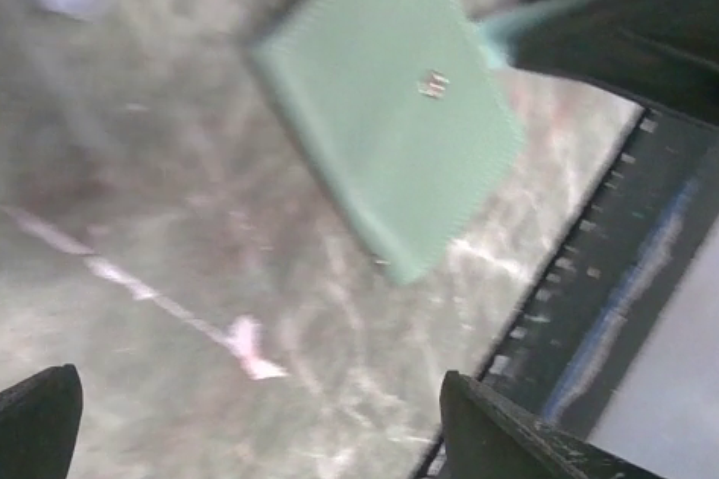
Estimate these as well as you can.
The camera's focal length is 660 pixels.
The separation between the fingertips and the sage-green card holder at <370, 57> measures 11.8 cm.
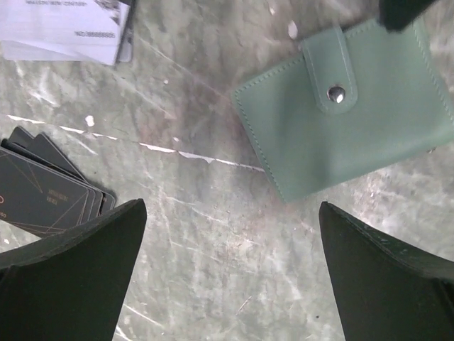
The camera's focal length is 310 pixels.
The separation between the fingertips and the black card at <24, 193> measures 16.6 cm.
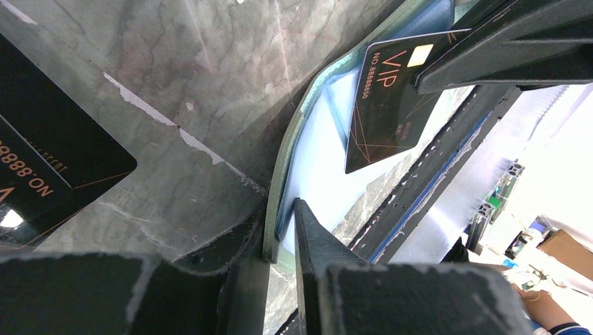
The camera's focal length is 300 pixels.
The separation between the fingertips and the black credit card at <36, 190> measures 9.6 cm.
